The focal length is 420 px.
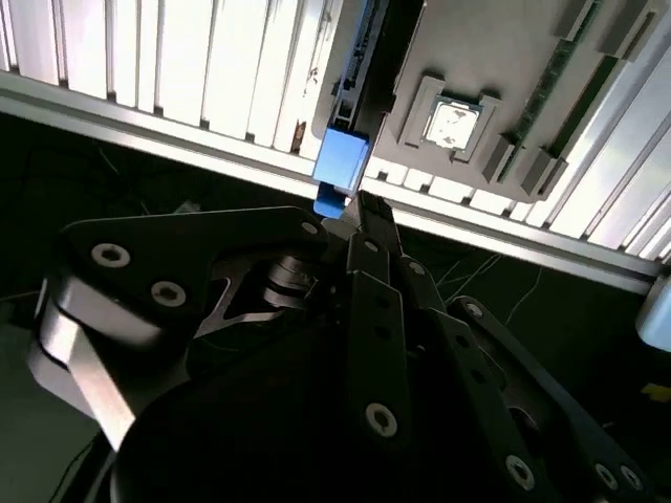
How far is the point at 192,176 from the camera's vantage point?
1.28 metres

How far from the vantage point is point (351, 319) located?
85mm

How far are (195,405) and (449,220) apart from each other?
35.3 centimetres

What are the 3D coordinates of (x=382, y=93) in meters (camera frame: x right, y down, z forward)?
(0.021, -0.068, 0.181)

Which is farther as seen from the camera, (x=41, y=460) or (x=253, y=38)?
(x=41, y=460)

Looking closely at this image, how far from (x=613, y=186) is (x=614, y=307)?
139.4 cm

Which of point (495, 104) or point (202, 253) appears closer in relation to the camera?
point (202, 253)

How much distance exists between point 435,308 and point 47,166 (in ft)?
5.04

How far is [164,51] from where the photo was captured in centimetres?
32.3

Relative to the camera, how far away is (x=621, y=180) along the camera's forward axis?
0.35 m

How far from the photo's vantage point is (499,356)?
109 mm

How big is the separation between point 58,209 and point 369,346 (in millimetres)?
1604

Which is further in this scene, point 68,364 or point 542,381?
point 542,381

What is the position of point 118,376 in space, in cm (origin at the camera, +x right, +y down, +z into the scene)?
(-3.6, 2.1, 6.9)

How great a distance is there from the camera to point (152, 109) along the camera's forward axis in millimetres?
347

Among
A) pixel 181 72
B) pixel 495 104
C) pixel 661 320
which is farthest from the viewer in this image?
pixel 661 320

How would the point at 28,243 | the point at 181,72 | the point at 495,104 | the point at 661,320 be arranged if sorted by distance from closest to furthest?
the point at 495,104
the point at 181,72
the point at 661,320
the point at 28,243

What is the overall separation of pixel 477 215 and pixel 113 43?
1.104ft

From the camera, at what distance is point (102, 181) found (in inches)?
51.63

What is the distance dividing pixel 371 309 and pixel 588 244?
379mm

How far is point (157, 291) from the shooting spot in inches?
2.87

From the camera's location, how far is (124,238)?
80mm

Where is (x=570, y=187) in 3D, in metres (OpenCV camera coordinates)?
(0.207, -0.055, 0.360)
